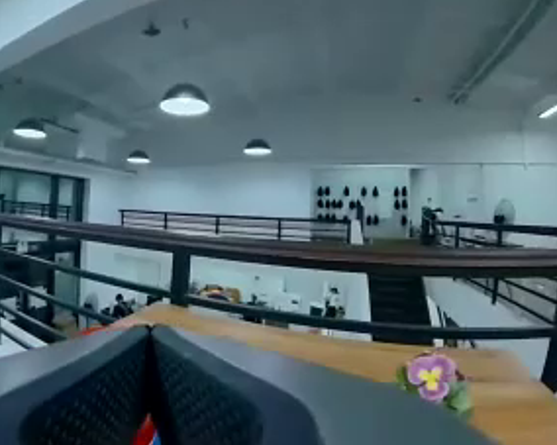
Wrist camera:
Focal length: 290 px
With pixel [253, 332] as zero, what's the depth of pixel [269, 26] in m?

2.56

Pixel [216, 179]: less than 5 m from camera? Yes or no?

No.

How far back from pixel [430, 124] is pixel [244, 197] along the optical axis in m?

0.91

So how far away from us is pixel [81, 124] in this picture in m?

4.22

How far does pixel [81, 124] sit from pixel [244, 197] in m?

3.70

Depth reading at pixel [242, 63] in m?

4.22

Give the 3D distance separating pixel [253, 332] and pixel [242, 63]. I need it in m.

4.38

